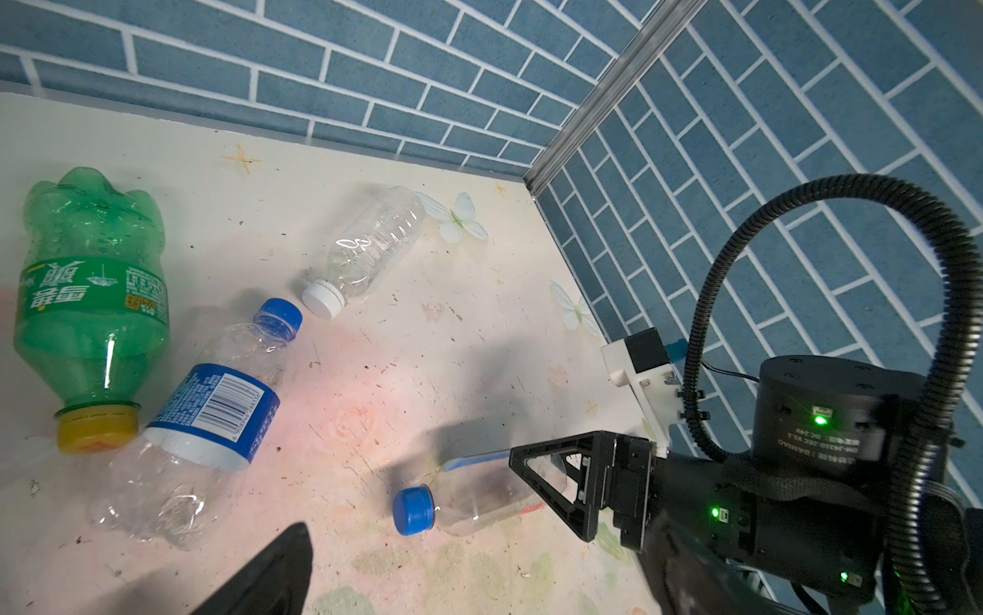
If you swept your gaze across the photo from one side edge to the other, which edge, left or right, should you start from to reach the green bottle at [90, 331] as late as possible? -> Right.
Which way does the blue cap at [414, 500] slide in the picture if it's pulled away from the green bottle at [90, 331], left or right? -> Right.
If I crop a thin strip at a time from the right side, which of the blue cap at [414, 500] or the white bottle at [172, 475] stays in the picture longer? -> The white bottle.
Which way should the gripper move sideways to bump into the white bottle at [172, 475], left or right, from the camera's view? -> Left.
